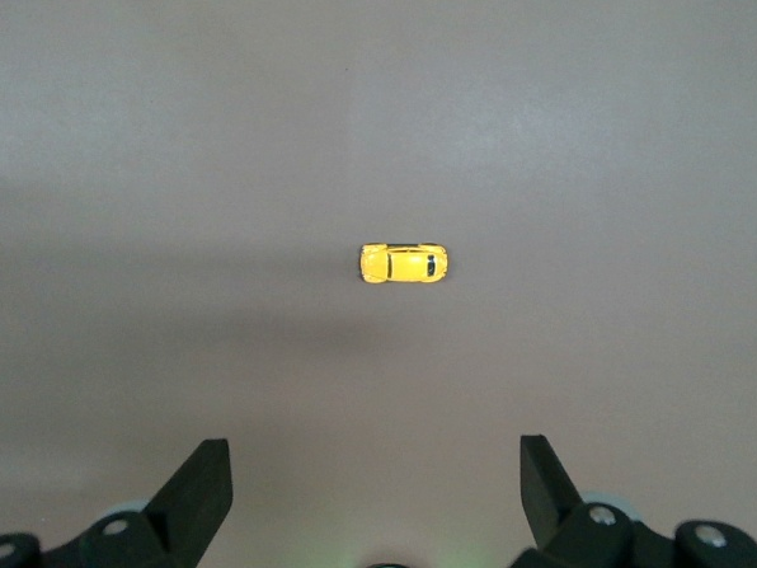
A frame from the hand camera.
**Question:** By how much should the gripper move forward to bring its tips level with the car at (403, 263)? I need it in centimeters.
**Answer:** 41.9 cm

